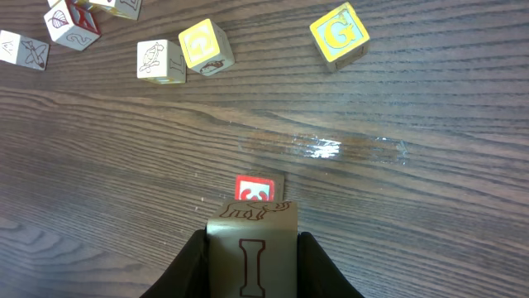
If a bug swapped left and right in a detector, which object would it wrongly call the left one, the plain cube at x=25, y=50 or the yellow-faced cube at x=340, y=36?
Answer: the yellow-faced cube
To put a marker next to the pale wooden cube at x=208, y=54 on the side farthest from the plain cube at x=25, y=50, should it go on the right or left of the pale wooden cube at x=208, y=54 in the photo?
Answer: right
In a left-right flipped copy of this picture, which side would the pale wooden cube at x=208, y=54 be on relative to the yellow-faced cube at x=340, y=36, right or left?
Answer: right
